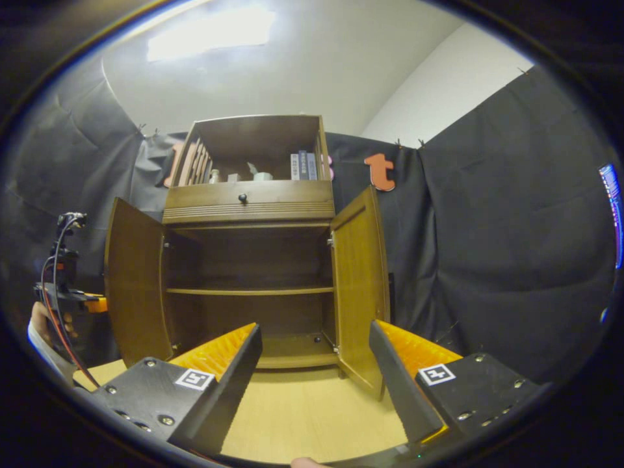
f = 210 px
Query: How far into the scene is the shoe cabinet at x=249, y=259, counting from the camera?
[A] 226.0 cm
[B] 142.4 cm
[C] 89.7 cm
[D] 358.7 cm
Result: C
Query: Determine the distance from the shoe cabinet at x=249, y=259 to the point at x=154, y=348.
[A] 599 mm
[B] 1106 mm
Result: A
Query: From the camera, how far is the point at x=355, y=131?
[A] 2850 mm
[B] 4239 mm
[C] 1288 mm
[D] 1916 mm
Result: A
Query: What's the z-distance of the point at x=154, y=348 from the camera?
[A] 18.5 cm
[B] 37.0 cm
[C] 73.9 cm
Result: B
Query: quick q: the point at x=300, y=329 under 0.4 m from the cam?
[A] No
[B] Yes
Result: A
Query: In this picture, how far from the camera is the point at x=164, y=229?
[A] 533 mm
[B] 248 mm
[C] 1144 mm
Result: A
